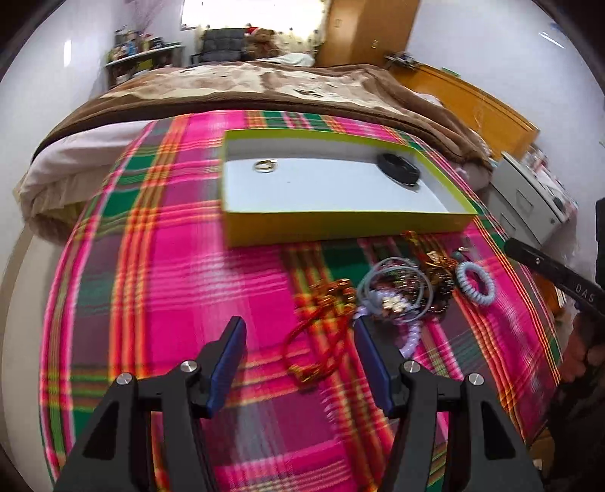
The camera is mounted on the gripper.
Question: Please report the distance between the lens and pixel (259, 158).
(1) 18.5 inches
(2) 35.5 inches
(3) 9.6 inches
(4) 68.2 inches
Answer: 3

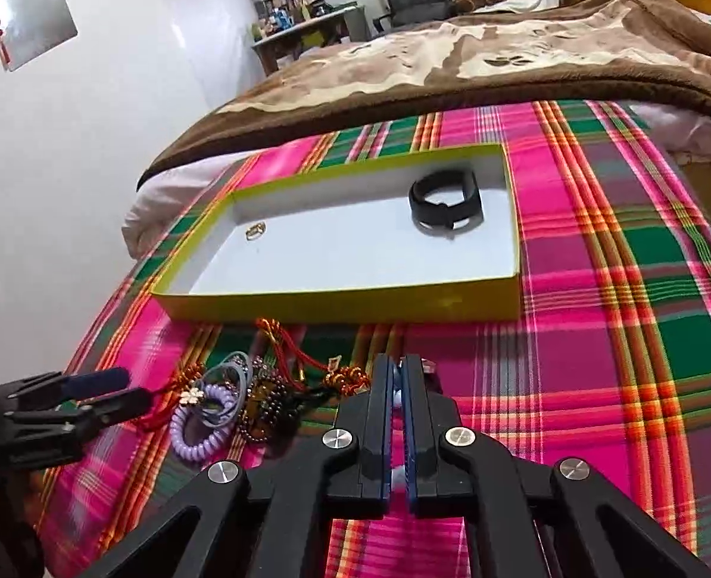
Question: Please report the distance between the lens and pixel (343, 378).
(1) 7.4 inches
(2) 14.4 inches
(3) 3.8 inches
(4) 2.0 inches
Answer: 1

